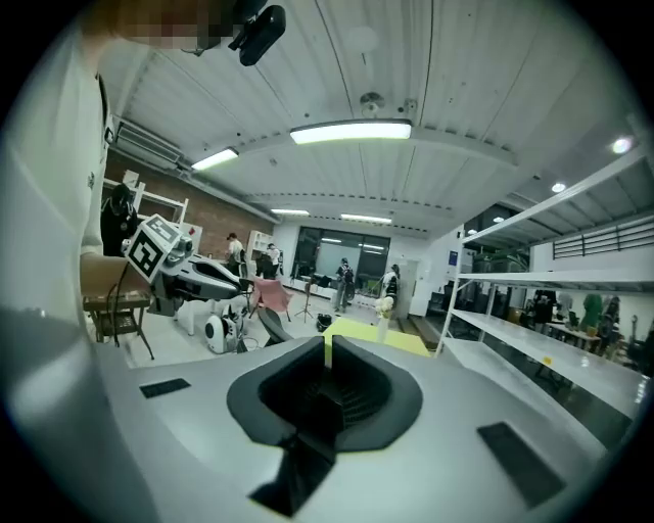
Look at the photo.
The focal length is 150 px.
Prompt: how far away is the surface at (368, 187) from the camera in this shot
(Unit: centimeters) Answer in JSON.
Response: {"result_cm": 288.5}

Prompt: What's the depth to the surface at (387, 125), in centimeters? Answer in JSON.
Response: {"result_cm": 103.2}

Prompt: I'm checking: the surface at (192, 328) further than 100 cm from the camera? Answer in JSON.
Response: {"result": true}

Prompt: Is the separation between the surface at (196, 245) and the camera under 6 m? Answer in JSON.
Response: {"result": true}

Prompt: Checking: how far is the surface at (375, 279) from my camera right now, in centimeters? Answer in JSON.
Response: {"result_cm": 504.7}

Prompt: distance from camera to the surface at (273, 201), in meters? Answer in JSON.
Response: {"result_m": 4.129}

